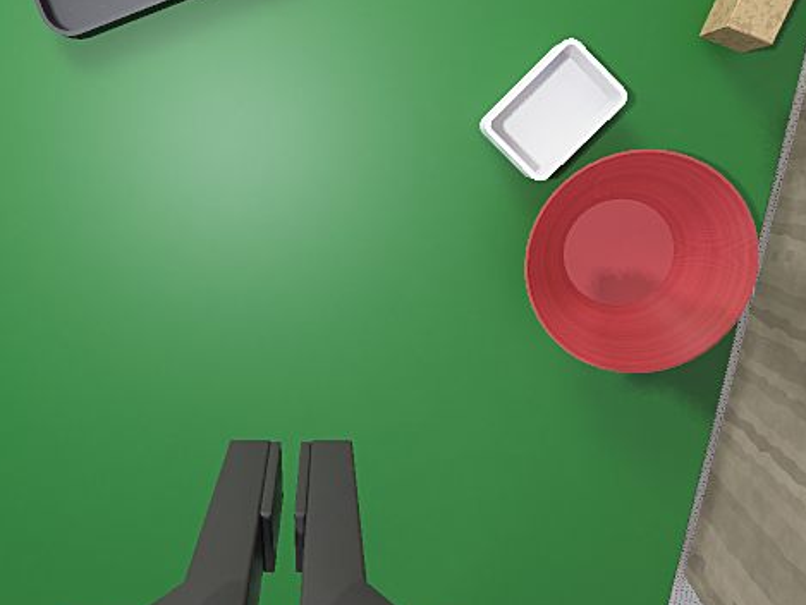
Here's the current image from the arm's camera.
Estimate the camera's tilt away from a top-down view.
approx. 13 deg
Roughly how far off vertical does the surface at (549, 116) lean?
approx. 90 deg
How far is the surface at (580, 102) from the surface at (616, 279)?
approx. 12 cm
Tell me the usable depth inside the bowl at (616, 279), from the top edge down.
approx. 5 cm
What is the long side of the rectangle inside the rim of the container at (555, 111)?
approx. 7 cm
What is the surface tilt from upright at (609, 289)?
approx. 90 deg
